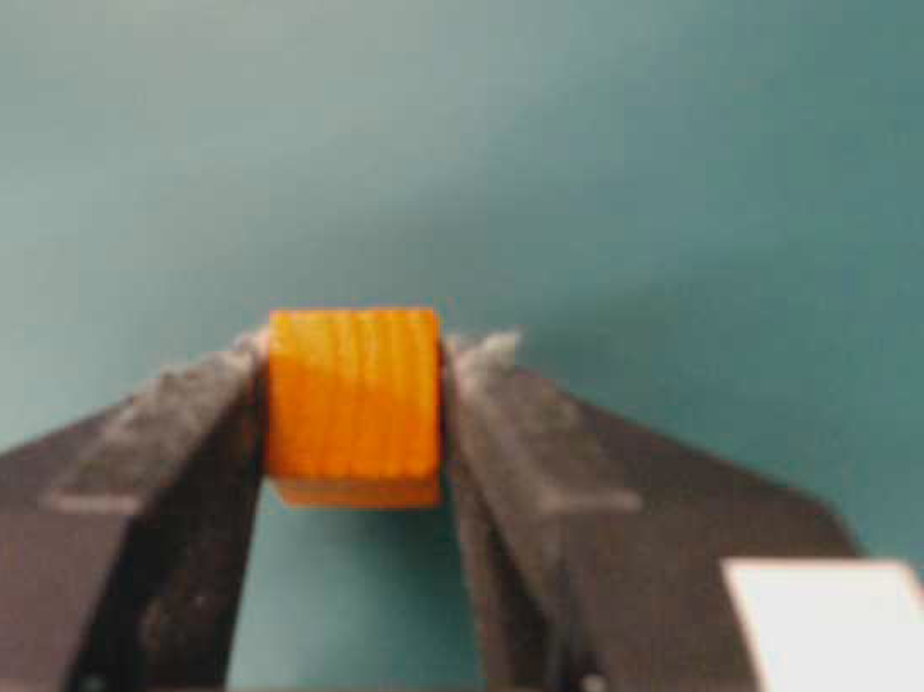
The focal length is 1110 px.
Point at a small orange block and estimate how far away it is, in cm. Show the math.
Pixel: (353, 403)
Opposite edges: (268, 408), (440, 408)
Apparent size = 440 − 268 = 172 px
True size ≈ 2.1 cm
Distance = focal length × true size ÷ apparent size = 1110 × 2.1 ÷ 172 = 13.6 cm
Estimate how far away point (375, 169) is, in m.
0.174
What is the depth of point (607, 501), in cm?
9.1
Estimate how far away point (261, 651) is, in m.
0.155
